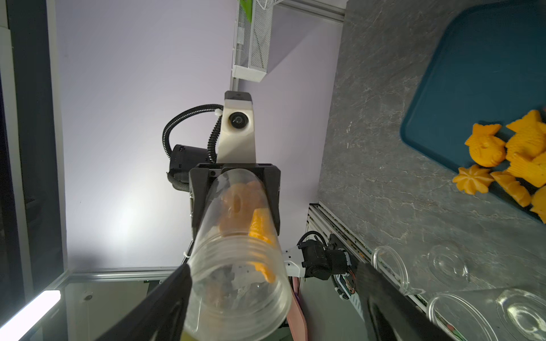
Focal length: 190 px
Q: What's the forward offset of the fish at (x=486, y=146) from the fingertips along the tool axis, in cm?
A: ~18.8cm
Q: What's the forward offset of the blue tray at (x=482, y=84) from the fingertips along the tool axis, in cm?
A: ~24.7cm
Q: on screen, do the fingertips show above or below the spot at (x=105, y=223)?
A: below
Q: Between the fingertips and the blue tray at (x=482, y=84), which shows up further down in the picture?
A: the fingertips
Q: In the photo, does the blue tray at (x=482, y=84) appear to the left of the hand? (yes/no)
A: no
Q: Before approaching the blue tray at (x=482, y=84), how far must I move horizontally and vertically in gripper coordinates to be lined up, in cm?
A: 31.0cm to the right, 6.2cm up
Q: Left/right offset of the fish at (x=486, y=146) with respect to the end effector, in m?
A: 0.291m to the right
